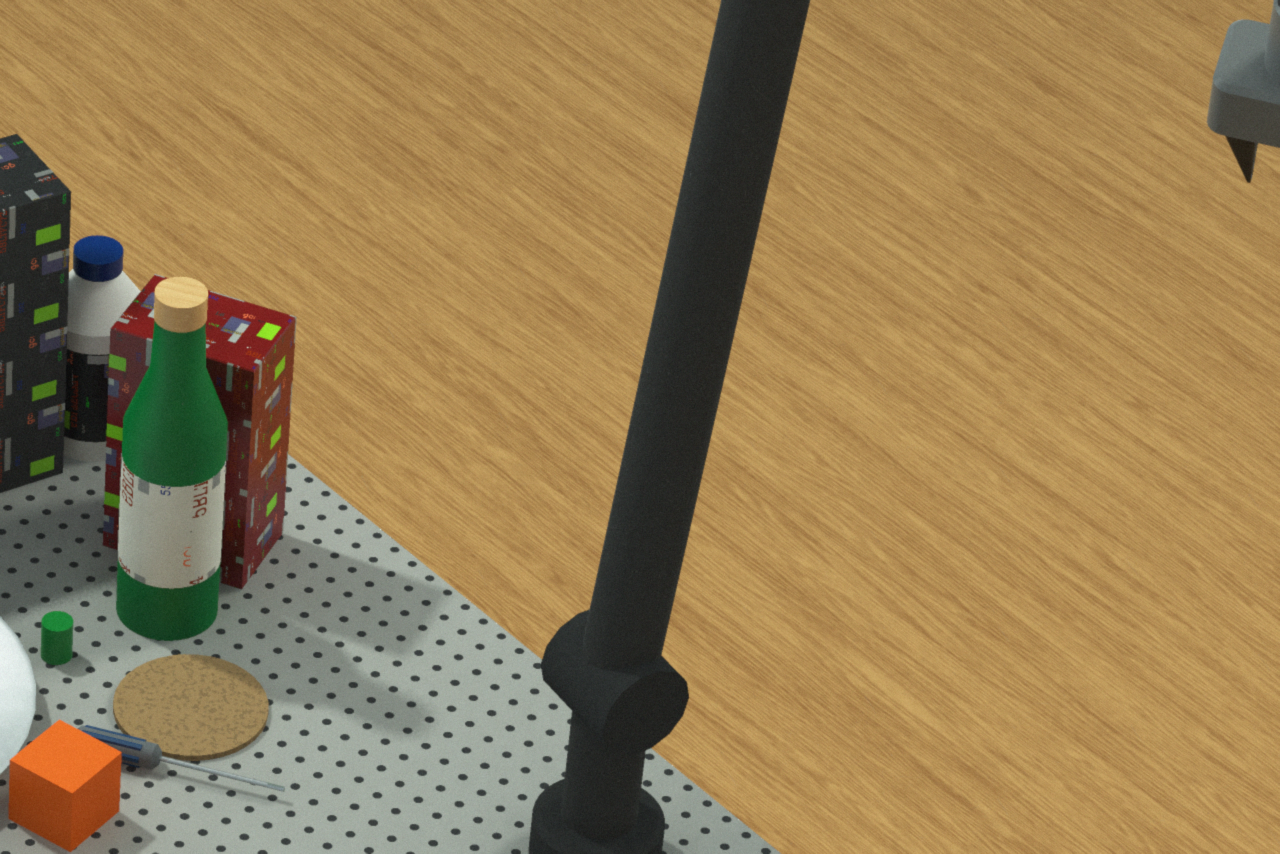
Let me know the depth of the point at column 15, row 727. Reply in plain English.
It's about 2.90 meters away.

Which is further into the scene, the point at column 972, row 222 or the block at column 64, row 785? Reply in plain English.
Looks like the point at column 972, row 222.

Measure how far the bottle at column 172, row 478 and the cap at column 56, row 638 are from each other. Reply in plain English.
~0.12 meters

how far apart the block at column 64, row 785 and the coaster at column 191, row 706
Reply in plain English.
Looks like 0.14 meters.

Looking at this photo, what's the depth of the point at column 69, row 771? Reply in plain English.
2.83 meters, roughly.

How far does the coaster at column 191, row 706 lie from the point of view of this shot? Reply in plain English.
2.95 meters, roughly.

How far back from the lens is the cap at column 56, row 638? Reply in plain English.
About 2.96 meters.

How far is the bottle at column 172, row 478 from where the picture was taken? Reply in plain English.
Somewhere near 2.92 meters.

